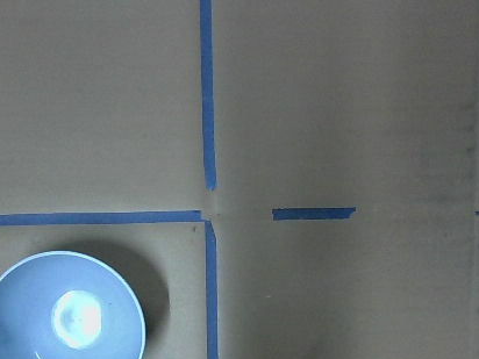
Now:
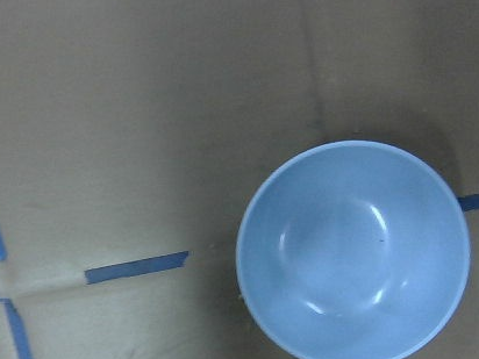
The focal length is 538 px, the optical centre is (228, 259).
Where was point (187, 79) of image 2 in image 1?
[381, 79]
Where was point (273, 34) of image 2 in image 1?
[451, 57]
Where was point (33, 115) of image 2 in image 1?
[260, 84]
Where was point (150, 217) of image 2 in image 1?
[332, 177]
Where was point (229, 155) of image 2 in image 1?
[401, 140]
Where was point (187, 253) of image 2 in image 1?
[354, 209]
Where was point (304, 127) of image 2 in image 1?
[460, 130]
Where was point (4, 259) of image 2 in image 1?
[213, 190]
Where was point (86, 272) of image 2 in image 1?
[274, 211]
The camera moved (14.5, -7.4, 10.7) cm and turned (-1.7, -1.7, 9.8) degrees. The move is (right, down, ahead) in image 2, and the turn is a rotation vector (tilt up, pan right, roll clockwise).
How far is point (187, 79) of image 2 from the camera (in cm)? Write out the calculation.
Match in image 1: (381, 79)
Lens distortion: small
Without the rotation = (381, 79) rotated by (1.7, 1.7, -9.8) degrees = (365, 34)
Shift in x = 365 - 187 = 178 px
Pixels from centre = 365 - 228 = 137 px
Depth = (focal length * move right - pixels from centre * move ahead) / shift = (538 * 14.5 - 137 * 10.7) / 178 = (7801 - 1465.9) / 178 = 6335.1 / 178 = 35.6 cm
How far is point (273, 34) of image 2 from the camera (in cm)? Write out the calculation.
Match in image 1: (451, 57)
Lens distortion: small
Without the rotation = (451, 57) rotated by (1.7, 1.7, -9.8) degrees = (433, -1)
Shift in x = 433 - 273 = 160 px
Pixels from centre = 433 - 228 = 205 px
Depth = (focal length * move right - pixels from centre * move ahead) / shift = (538 * 14.5 - 205 * 10.7) / 160 = (7801 - 2193.5) / 160 = 5607.5 / 160 = 35.0 cm
